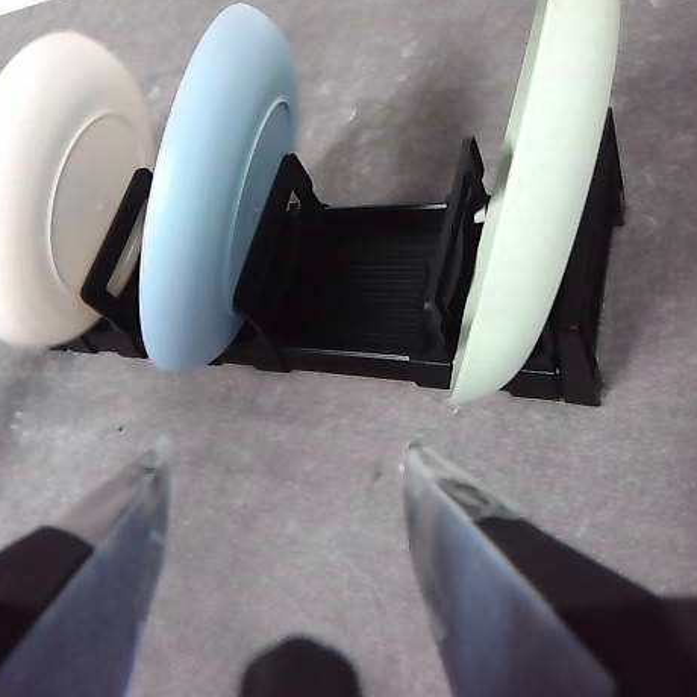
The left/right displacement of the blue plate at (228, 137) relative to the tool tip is 2.6 centimetres to the left.
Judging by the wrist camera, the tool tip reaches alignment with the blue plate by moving up.
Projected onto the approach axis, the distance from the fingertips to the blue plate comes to 19.2 centimetres.
